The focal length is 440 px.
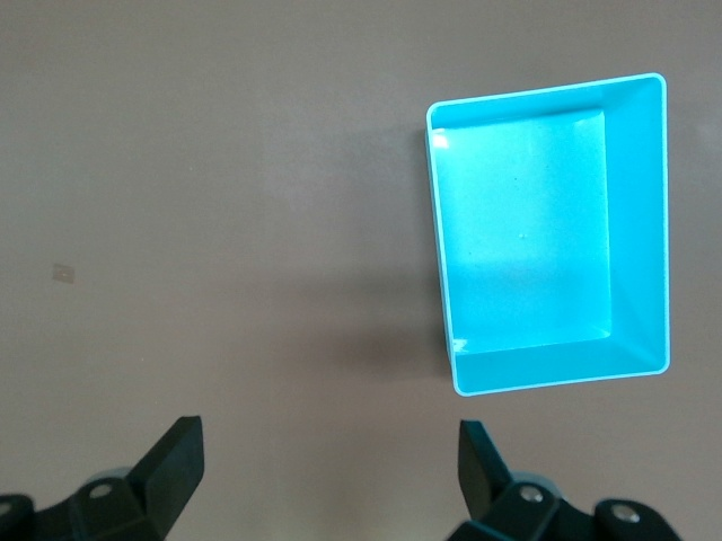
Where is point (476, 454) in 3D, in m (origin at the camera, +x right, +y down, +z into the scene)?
(0.032, 0.052, 0.123)

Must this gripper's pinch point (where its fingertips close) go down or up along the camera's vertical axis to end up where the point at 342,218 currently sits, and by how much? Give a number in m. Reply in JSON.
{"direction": "up", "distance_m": 0.129}

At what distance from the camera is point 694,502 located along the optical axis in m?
0.612

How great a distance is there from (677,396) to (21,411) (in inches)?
36.02

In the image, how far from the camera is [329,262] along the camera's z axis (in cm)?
57.1

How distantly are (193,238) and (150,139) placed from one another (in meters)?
0.135

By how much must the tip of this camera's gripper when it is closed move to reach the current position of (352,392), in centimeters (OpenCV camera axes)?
(-0.5, 10.6, 43.6)

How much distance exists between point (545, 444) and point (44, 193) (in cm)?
75.6

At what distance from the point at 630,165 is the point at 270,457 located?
59.7 centimetres

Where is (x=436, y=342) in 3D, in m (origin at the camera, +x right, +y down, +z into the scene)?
(0.097, 0.094, 0.585)

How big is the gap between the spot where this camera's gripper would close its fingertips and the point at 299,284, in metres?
0.422

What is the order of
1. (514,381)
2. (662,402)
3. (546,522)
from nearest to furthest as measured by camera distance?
(546,522)
(514,381)
(662,402)

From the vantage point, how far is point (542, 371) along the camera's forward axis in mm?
512

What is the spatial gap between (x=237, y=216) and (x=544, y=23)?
445 millimetres

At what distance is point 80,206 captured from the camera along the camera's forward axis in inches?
22.37

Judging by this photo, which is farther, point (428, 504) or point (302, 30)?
point (428, 504)

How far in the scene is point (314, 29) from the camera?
52.7 cm

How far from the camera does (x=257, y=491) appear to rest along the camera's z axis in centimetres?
62.8

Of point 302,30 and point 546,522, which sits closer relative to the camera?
point 546,522

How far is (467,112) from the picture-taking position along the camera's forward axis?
0.479m

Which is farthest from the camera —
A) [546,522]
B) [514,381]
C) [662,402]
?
[662,402]

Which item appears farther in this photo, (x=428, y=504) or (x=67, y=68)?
(x=428, y=504)

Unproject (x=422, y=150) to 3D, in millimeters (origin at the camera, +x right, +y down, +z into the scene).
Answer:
(73, -153, 546)

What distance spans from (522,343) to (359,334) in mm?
219

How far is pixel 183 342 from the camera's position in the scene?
0.594m

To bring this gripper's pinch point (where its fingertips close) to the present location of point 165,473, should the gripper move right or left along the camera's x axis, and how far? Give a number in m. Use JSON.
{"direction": "left", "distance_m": 0.045}

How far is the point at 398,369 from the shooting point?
23.32 inches
